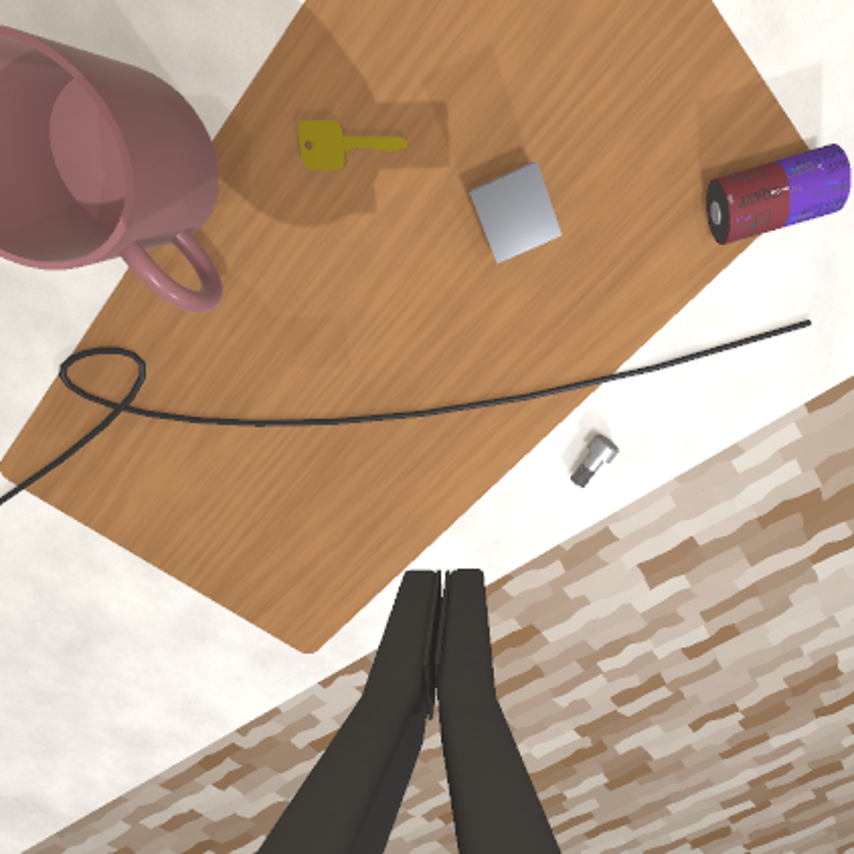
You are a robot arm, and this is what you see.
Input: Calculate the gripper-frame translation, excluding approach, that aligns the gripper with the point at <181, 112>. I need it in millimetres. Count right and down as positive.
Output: -135, -103
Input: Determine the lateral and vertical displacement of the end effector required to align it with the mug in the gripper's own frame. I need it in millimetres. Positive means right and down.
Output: -207, -86
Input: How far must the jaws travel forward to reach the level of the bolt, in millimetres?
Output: 258
